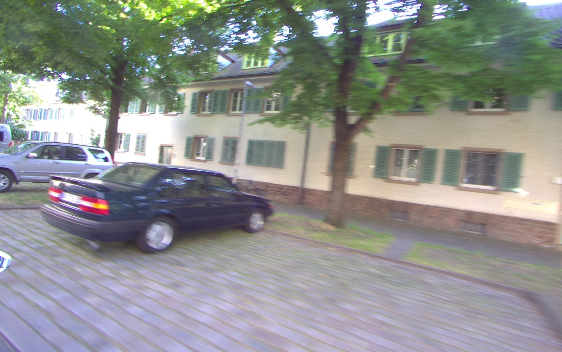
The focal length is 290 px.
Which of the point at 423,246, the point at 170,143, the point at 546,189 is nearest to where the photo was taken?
the point at 423,246

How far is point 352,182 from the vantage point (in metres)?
13.2

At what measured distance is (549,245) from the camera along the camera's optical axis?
31.8 ft

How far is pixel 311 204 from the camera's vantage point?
1406cm

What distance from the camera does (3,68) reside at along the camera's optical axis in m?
12.1

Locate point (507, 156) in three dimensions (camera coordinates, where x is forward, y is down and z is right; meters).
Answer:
(10.36, -0.94, 8.07)

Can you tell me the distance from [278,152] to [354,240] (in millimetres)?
8672

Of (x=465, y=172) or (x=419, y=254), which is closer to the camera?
(x=419, y=254)

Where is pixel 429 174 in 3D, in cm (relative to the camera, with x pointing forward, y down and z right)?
(1158, -38, 590)

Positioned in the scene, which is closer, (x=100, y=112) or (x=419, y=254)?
(x=419, y=254)

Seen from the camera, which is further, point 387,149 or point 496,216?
point 387,149

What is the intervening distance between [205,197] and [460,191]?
9993mm

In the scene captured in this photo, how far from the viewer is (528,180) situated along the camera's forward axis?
1009 cm

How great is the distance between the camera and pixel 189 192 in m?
5.70

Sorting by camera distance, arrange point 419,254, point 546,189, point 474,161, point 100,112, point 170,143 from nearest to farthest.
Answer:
1. point 419,254
2. point 546,189
3. point 474,161
4. point 100,112
5. point 170,143

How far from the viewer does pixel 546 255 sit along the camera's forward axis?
849 cm

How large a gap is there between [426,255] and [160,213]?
5.73 m

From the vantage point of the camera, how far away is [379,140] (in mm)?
12672

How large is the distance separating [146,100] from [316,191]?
34.6 ft

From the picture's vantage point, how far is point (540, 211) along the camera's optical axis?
32.5 ft

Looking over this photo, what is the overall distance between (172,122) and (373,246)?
1685 cm

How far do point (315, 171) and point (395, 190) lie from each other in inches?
148

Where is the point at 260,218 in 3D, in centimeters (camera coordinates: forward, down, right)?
(720, 83, -55)
